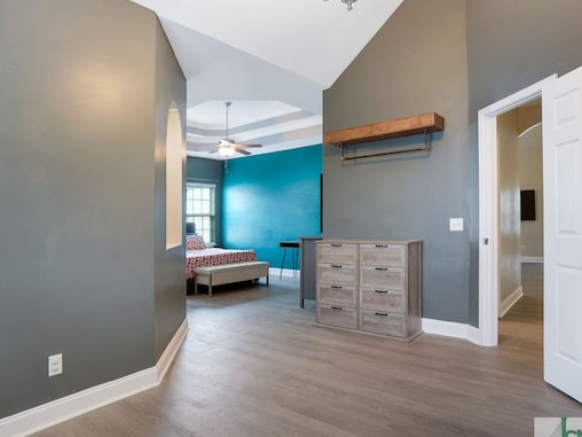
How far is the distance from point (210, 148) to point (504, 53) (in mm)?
5849

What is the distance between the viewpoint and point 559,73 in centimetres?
244

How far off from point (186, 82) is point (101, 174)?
1.93m

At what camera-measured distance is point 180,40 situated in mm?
2959

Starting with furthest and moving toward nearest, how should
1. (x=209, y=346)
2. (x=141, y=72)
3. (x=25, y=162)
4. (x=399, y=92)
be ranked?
(x=399, y=92)
(x=209, y=346)
(x=141, y=72)
(x=25, y=162)

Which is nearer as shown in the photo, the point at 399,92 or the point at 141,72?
the point at 141,72

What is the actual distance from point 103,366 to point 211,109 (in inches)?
205

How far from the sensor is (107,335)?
2240 millimetres

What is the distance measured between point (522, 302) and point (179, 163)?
4.81 metres

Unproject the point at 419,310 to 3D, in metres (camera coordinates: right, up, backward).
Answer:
(1.28, -0.92, -3.66)

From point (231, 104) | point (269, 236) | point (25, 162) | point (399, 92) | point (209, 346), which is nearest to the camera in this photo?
point (25, 162)

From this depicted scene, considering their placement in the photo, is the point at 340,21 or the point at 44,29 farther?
the point at 340,21

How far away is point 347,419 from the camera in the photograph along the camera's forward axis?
2.00m

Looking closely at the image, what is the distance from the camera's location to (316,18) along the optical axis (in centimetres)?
346

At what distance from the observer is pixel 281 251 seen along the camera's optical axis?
25.7ft

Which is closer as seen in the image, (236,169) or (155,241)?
(155,241)

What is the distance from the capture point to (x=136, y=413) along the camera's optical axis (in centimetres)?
207

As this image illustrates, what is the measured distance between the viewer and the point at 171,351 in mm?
2924

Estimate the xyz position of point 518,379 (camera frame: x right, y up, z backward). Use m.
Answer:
(1.57, -1.11, -2.53)

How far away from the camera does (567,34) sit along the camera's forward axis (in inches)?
94.3

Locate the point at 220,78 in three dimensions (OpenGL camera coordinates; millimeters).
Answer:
(-735, 1452, -3804)

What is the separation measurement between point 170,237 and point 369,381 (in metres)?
2.07

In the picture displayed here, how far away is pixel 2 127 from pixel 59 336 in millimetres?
1149
